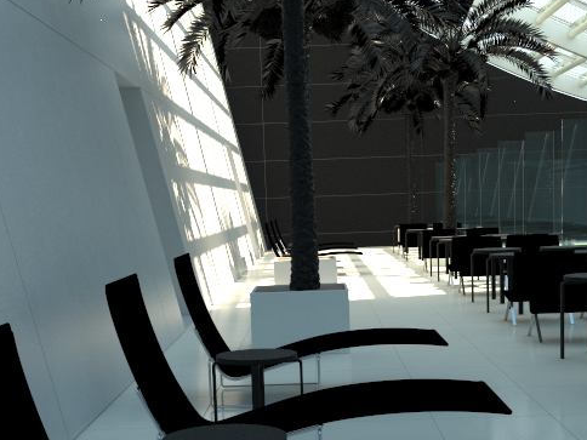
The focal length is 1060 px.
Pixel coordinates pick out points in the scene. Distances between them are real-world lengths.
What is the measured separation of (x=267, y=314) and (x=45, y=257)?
3486 mm

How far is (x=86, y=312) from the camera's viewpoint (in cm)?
834

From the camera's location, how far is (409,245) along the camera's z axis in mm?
27702

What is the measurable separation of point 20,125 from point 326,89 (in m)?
28.3

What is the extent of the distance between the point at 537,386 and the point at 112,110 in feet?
19.9

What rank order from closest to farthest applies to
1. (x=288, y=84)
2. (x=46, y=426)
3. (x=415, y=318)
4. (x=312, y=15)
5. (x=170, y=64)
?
(x=46, y=426), (x=288, y=84), (x=415, y=318), (x=312, y=15), (x=170, y=64)

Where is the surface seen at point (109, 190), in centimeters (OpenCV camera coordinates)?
(-184, -28, 1071)

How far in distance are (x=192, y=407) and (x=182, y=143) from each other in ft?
41.5

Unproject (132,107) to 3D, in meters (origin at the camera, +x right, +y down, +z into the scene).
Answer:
(-2.24, -1.55, 15.07)

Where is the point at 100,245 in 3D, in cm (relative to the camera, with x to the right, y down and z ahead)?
(-173, 24, 953)

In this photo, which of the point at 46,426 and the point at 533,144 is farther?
the point at 533,144

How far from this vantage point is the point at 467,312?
46.5ft

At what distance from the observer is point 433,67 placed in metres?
24.3

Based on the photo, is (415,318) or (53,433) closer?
(53,433)

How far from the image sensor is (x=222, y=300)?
17364mm

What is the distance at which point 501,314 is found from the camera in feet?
45.0

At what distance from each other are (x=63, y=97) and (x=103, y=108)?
192 cm

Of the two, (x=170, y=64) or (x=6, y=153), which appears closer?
(x=6, y=153)

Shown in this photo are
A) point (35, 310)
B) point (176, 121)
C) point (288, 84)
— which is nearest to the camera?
point (35, 310)

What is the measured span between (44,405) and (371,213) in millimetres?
29578

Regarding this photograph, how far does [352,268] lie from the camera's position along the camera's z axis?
24498 millimetres

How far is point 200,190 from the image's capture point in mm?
19436

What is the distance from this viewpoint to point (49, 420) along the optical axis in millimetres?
6569
